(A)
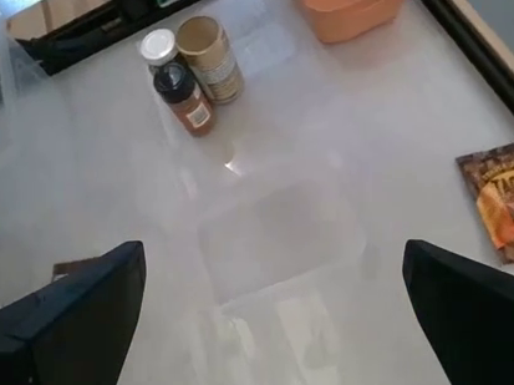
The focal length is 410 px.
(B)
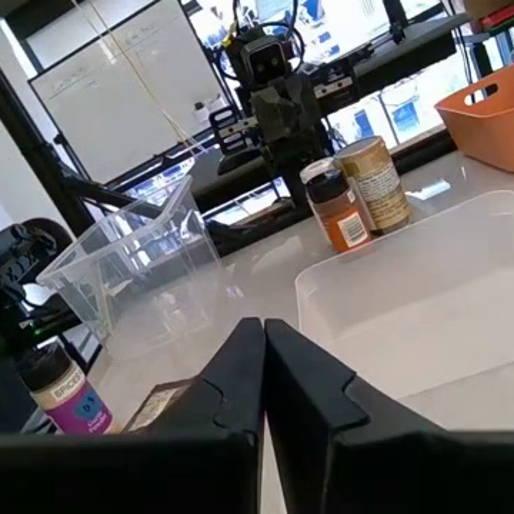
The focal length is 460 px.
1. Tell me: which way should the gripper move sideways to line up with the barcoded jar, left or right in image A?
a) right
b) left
b)
